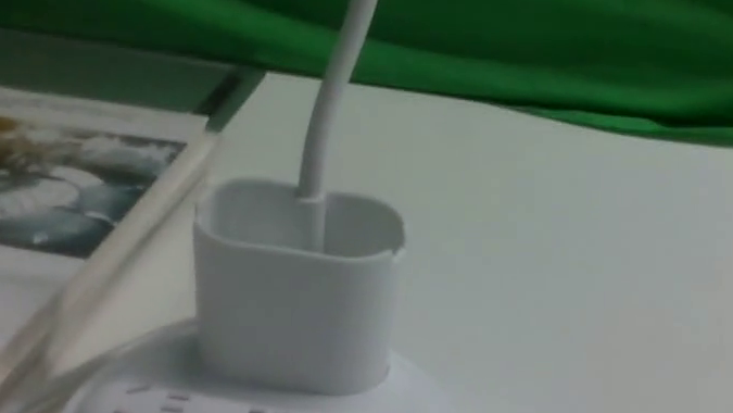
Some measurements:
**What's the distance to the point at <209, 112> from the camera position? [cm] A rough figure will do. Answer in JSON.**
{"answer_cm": 56}

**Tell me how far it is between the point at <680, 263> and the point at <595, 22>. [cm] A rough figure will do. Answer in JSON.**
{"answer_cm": 17}

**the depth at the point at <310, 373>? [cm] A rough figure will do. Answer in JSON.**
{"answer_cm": 33}

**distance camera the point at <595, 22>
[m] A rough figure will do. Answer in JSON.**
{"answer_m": 0.57}

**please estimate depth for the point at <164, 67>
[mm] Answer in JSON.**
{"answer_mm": 598}

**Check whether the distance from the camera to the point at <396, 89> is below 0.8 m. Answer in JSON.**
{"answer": true}

